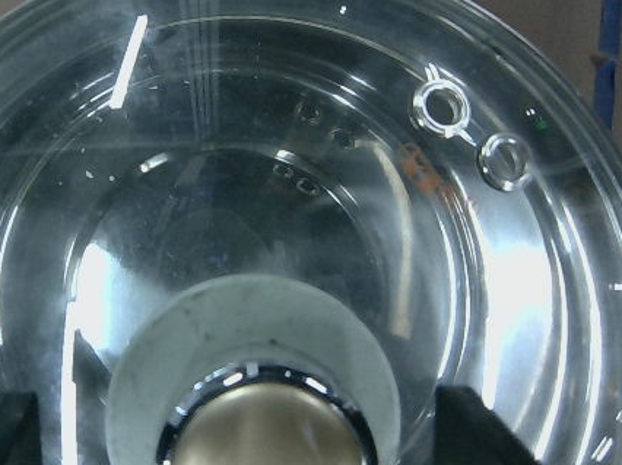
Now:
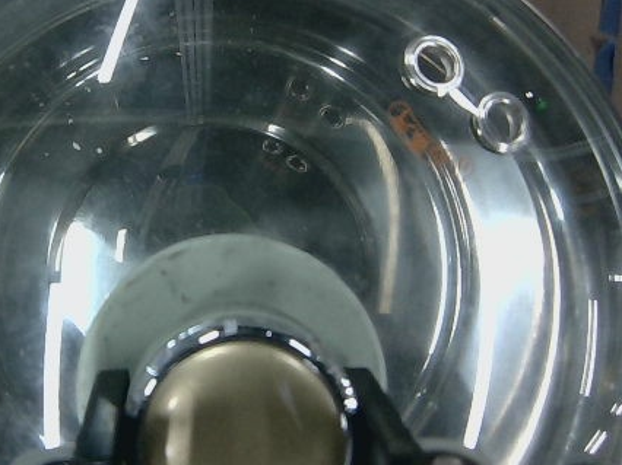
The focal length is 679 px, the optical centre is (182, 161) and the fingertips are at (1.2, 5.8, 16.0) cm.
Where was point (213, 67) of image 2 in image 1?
[222, 94]
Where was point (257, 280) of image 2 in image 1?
[276, 318]
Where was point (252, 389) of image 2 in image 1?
[275, 428]
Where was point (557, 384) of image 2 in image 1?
[564, 409]
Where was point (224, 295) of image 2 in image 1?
[245, 333]
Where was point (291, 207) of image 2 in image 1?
[302, 230]
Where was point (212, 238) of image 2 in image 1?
[233, 278]
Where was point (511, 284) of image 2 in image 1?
[520, 312]
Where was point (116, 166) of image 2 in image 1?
[128, 194]
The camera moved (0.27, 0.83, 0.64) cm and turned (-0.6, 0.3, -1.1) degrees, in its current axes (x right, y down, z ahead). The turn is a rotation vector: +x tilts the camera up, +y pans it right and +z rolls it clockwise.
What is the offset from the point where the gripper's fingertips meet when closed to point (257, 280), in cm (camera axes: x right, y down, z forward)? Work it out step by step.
In image 1: (276, 318)
Lens distortion: small
With the camera's turn undone = (276, 318) rotated by (0.6, -0.3, 1.1) degrees = (269, 312)
Shift in y = 312 − 280 = 32 px
Pixels from centre = 312 − 161 = 151 px
Depth = (focal length × move down − pixels from centre × move ahead) ÷ shift = (679 × 0.83 − 151 × 0.64) ÷ 32 = (563.57 − 96.64) ÷ 32 = 466.93 ÷ 32 = 14.6 cm
Right of the camera = (x − centre x) × depth ÷ focal length = (257 − 182) × 14.6 ÷ 679 = 1.6 cm
Down from the camera = (y − centre y) × depth ÷ focal length = (280 − 161) × 14.6 ÷ 679 = 2.6 cm
From the fingertips = (right, down, depth) − fingertips = (1.6, 2.6, 14.6) − (1.2, 5.8, 16.0) = (0.4, -3.2, -1.4) cm
Would the fingertips close on that exact spot? no
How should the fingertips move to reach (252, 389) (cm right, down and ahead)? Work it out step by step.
In image 1: (275, 428)
Lens distortion: small
With the camera's turn undone = (275, 428) rotated by (0.6, -0.3, 1.1) degrees = (266, 421)
Shift in y = 421 − 389 = 32 px
Pixels from centre = 421 − 161 = 260 px
Depth = (focal length × move down − pixels from centre × move ahead) ÷ shift = (679 × 0.83 − 260 × 0.64) ÷ 32 = (563.57 − 166.4) ÷ 32 = 397.17 ÷ 32 = 12.4 cm
Right of the camera = (x − centre x) × depth ÷ focal length = (252 − 182) × 12.4 ÷ 679 = 1.3 cm
Down from the camera = (y − centre y) × depth ÷ focal length = (389 − 161) × 12.4 ÷ 679 = 4.2 cm
From the fingertips = (right, down, depth) − fingertips = (1.3, 4.2, 12.4) − (1.2, 5.8, 16.0) = (0.1, -1.6, -3.6) cm
Would the fingertips close on that exact spot? no
